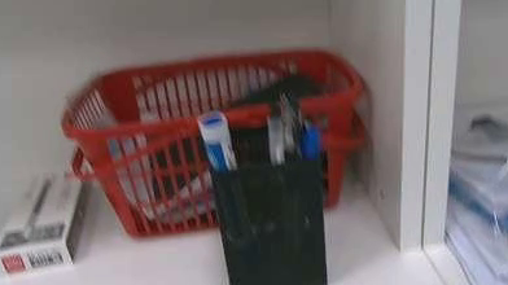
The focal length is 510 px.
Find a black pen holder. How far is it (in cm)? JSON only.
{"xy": [268, 227], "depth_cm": 34.5}
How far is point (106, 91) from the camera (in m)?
0.505
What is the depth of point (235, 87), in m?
0.550
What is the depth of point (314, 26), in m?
0.550
